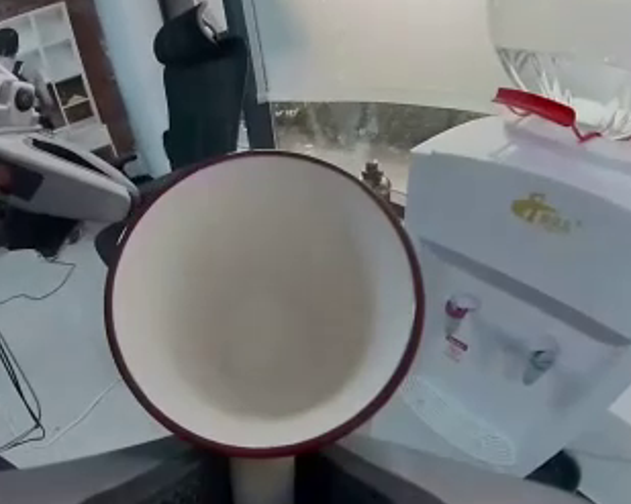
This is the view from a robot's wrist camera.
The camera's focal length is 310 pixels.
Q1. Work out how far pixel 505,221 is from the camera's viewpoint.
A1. I'd estimate 0.276 meters.

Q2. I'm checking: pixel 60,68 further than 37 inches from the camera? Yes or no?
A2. Yes

